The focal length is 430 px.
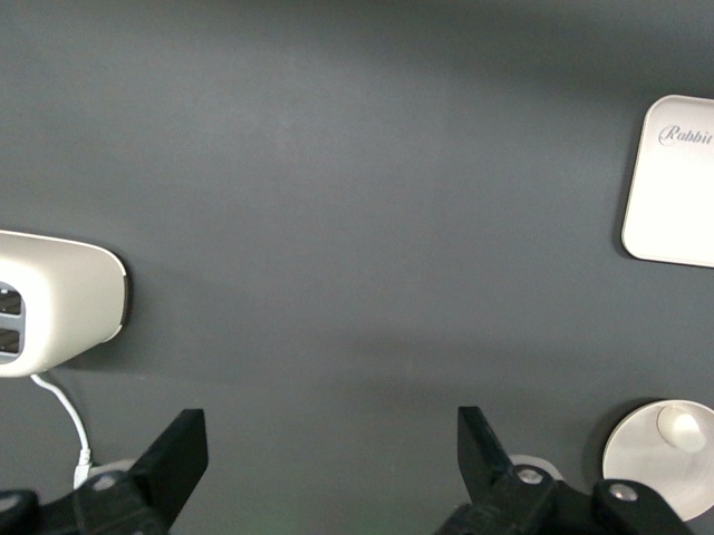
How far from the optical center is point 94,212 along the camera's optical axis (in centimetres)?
58.2

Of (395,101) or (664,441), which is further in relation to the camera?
(664,441)

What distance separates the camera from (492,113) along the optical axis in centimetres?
57.5

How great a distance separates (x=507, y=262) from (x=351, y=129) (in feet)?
0.921

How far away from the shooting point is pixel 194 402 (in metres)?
0.626

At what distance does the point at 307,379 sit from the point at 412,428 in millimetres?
172

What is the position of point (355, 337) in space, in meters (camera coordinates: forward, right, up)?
(0.617, -0.007, -0.093)

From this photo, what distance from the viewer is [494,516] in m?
0.085

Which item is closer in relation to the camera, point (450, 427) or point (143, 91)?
point (143, 91)

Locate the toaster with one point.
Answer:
[56, 301]

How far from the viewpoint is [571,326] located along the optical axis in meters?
0.622

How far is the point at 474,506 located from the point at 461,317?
54.1 centimetres

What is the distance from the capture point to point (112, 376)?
0.617 metres

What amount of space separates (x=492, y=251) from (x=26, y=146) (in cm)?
64.2

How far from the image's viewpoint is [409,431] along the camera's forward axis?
640mm

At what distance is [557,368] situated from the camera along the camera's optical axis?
2.071 feet

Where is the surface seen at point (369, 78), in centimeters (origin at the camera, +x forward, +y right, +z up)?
(56.4, 1.2, 25.4)
